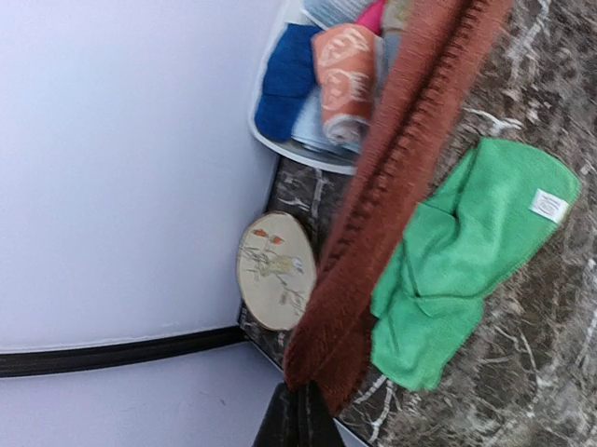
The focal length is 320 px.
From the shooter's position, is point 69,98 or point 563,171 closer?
point 563,171

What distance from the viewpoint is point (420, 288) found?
1.060ft

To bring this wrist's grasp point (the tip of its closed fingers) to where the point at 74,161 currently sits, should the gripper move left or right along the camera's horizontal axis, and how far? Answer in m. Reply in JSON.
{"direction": "left", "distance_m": 0.294}

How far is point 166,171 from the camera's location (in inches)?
18.01

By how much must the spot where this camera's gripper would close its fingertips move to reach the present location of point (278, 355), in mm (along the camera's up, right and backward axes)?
(-184, -25, -456)

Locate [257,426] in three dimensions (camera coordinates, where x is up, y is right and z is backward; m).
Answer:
(-0.332, -0.054, -0.450)

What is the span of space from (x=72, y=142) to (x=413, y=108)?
1.383 ft

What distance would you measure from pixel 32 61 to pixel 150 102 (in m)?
0.181

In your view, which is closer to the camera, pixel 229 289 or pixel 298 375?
pixel 298 375

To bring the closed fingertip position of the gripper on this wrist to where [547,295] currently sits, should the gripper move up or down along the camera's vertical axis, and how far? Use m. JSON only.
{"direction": "down", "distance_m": 0.020}

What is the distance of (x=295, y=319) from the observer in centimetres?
49.3

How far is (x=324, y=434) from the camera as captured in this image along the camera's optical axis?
6.1 centimetres

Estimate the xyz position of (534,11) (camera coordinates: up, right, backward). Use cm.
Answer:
(25.4, 29.0, -24.3)

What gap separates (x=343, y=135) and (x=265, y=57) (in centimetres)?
24.8

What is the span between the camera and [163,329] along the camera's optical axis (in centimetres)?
56.1

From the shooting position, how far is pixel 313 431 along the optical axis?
0.205 feet

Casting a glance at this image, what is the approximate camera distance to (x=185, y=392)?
481mm

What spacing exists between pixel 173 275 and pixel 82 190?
0.222 metres

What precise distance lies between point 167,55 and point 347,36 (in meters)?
0.249

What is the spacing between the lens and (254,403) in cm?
50.0

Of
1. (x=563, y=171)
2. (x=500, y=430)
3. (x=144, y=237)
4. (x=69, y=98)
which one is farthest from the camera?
(x=144, y=237)

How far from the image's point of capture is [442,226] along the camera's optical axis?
1.038ft

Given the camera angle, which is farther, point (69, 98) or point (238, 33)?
point (238, 33)

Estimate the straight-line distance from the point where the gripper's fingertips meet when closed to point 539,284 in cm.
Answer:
30.8

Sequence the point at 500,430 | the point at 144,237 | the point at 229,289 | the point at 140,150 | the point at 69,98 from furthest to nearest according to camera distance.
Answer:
the point at 229,289
the point at 144,237
the point at 140,150
the point at 69,98
the point at 500,430

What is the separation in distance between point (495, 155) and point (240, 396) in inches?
21.18

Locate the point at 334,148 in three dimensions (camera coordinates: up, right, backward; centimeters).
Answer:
(10.0, 5.7, -41.0)
